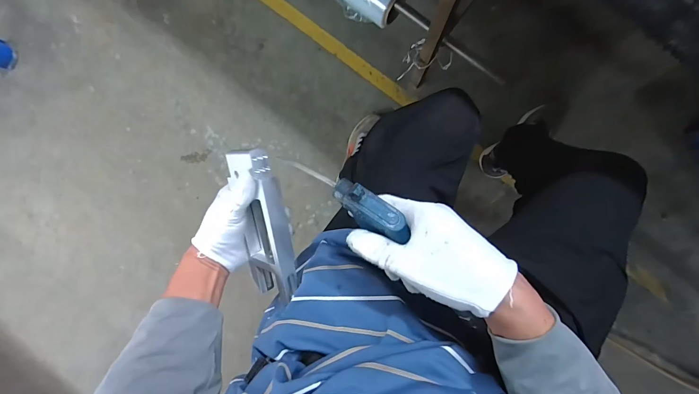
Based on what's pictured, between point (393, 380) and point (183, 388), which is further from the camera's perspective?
point (183, 388)

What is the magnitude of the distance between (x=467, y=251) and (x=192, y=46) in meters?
1.00

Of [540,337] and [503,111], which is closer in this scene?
[540,337]

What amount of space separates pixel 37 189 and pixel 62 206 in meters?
0.10

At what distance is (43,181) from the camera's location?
3.347 feet

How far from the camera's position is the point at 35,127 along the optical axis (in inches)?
39.25

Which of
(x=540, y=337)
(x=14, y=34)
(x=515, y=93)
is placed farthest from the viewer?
(x=14, y=34)

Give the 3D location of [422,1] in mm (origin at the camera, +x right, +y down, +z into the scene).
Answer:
(170, -457, 752)

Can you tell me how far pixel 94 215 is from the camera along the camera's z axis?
3.312ft

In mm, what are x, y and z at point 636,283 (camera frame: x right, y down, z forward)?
(793, 238, 885)

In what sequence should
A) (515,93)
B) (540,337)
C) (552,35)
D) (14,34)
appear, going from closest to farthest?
(540,337) → (552,35) → (515,93) → (14,34)

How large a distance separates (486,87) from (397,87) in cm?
25.0

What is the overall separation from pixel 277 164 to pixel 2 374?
1.15 meters

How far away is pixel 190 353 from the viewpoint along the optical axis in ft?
1.08

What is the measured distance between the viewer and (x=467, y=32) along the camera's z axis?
92.0 cm

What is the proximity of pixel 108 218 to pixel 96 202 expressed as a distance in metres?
0.06

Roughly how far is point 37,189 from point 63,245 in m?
0.20

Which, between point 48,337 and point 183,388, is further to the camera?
point 48,337

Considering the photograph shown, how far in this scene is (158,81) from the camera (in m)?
0.96

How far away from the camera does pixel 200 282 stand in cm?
37.1

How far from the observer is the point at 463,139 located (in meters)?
0.47

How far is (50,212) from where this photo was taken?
1020mm

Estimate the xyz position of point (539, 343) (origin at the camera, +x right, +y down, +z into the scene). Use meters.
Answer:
(0.143, 0.110, 0.241)
